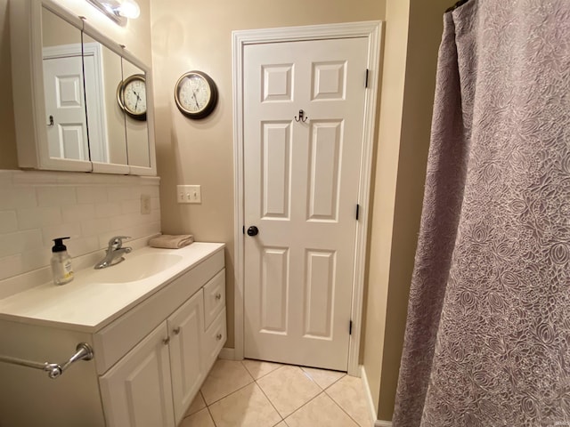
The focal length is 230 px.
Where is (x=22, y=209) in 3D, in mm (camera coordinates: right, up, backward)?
(-937, 14, -827)

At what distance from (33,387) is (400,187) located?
1464 mm

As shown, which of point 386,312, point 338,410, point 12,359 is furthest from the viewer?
point 338,410

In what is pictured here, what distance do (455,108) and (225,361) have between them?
75.2 inches

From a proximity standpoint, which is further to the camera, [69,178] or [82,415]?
[69,178]

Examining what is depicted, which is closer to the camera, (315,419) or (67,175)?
(67,175)

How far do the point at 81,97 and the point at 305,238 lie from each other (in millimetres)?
1279

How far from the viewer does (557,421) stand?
0.46 metres

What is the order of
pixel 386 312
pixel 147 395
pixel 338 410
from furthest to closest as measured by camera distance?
pixel 338 410 > pixel 386 312 > pixel 147 395

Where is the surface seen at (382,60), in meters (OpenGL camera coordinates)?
(0.53, 0.83, -1.25)

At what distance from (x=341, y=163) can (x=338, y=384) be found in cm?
137

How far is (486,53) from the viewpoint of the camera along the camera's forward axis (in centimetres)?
64

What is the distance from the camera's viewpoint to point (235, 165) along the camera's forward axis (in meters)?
1.46

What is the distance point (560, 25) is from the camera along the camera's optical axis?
460 mm

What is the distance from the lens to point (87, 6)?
3.46 ft

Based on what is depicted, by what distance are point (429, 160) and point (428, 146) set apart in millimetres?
159

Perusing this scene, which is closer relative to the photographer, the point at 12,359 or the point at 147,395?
the point at 12,359

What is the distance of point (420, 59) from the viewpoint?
2.93 feet

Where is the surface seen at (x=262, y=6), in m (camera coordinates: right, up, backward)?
(-0.13, 1.20, -1.34)

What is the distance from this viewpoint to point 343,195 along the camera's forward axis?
54.7 inches

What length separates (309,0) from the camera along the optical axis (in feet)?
4.25

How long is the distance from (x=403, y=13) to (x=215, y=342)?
1.90m

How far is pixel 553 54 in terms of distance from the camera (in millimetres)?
469
